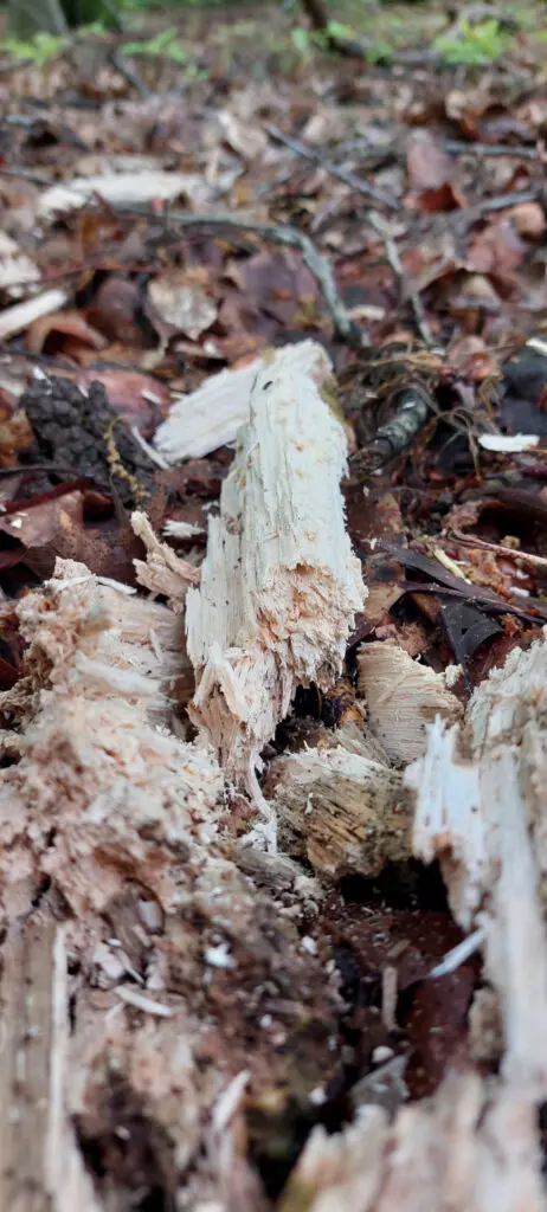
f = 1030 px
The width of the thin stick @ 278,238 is 0.9 cm.
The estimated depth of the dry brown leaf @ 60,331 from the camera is 53.2 cm.
